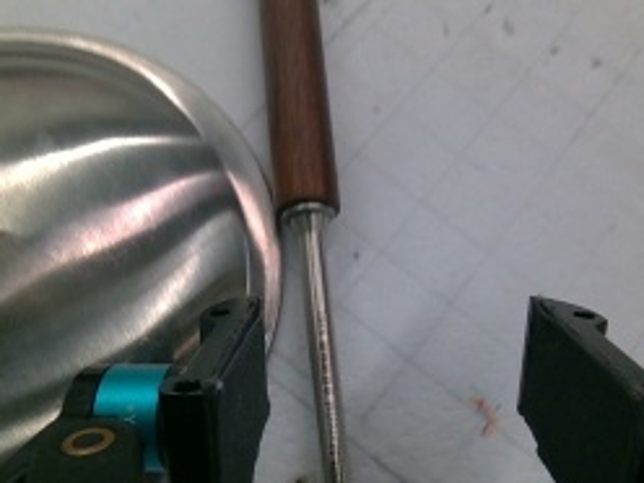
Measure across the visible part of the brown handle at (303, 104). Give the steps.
Physical size ~ 1.5 cm
Edges: (269, 108), (326, 102)
Size in the image = sqrt((326 - 269)**2 + (108 - 102)**2) = 57 px
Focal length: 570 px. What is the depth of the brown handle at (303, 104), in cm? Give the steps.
Distance from the camera = focal length * physical size / size in the image = 570 * 1.5 / 57 = 15.0 cm
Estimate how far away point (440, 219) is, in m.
0.162
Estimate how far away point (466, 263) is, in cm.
15.9
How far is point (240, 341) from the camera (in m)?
0.089
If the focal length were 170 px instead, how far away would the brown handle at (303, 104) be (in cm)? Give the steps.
Distance from the camera = focal length * physical size / size in the image = 170 * 1.5 / 57 = 4.5 cm
